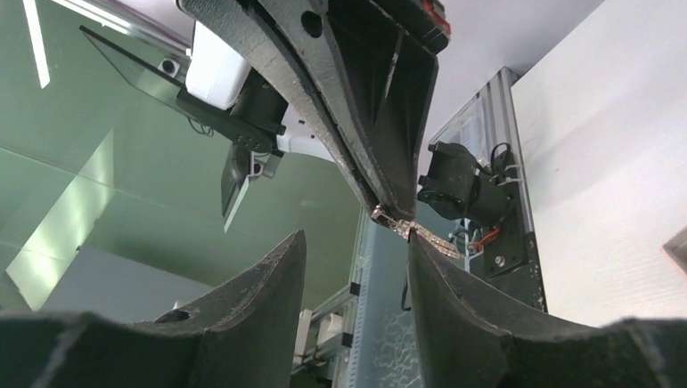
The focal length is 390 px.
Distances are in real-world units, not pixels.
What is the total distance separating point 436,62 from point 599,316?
0.333m

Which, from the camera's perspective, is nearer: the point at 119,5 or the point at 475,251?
the point at 475,251

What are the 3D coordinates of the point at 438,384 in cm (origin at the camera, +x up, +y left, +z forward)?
(-4.7, -2.3, 9.2)

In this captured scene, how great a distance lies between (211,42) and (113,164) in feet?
4.323

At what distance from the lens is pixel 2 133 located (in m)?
1.396

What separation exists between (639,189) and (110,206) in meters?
1.803

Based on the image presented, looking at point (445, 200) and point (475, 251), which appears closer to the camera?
point (445, 200)

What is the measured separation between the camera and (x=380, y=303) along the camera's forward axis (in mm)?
788

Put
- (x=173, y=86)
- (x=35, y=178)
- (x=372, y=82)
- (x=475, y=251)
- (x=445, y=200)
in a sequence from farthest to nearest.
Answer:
(x=35, y=178) → (x=173, y=86) → (x=475, y=251) → (x=445, y=200) → (x=372, y=82)

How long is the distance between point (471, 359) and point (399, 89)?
0.129 meters

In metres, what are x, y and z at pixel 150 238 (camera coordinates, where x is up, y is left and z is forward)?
(-0.207, 0.884, 1.789)

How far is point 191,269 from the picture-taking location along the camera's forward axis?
6.388ft

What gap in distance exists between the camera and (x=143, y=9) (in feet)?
2.419

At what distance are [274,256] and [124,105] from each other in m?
1.358

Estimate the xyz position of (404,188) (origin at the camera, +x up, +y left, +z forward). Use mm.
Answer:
(2, -25, 152)

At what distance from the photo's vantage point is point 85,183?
5.073ft

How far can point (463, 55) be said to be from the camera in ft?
2.304

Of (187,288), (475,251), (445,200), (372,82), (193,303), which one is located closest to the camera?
(193,303)

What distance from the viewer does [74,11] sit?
0.768 m

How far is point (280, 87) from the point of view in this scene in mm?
161

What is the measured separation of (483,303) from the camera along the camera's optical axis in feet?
0.266

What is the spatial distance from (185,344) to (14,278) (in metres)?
2.898

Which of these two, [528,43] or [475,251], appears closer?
[475,251]
